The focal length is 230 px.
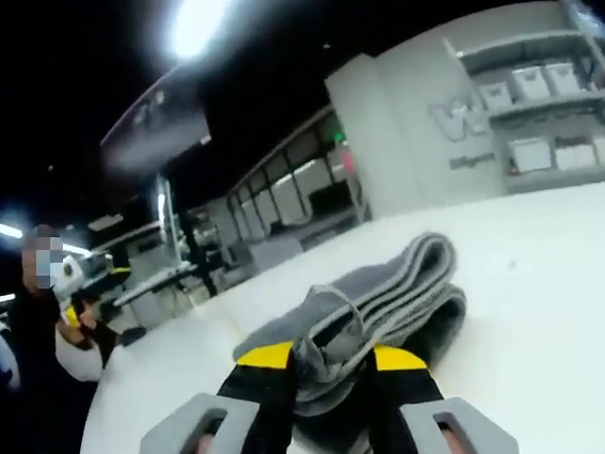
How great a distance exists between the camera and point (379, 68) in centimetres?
219.3

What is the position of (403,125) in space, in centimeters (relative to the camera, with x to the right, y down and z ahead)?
(113.8, -120.1, 224.8)

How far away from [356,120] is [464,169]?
137.7cm

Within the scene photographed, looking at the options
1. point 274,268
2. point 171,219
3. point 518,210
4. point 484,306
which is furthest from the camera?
point 274,268

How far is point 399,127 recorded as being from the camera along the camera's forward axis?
220.5cm

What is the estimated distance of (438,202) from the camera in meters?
2.21

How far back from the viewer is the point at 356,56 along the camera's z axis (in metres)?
2.16

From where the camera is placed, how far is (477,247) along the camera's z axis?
31.3cm

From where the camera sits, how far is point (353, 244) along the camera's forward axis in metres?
0.71

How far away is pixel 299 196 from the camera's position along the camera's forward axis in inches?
181.87

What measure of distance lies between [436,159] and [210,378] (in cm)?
262.6

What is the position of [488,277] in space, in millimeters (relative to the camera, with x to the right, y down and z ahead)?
(239, 62, 215)

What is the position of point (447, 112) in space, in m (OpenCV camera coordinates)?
(1.503, -1.268, 1.832)

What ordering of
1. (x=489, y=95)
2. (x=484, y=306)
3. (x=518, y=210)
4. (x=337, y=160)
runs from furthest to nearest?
(x=337, y=160) → (x=489, y=95) → (x=518, y=210) → (x=484, y=306)

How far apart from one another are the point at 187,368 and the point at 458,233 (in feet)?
1.92

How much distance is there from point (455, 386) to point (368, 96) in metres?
2.81

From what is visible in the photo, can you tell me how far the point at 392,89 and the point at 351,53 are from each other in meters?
0.70

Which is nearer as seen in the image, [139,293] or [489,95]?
[139,293]

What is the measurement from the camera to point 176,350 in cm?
32.6

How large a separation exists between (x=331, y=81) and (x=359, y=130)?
825 millimetres

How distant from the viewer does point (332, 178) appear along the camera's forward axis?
154.78 inches

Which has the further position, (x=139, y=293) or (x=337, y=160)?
(x=337, y=160)

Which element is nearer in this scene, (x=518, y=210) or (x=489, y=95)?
(x=518, y=210)
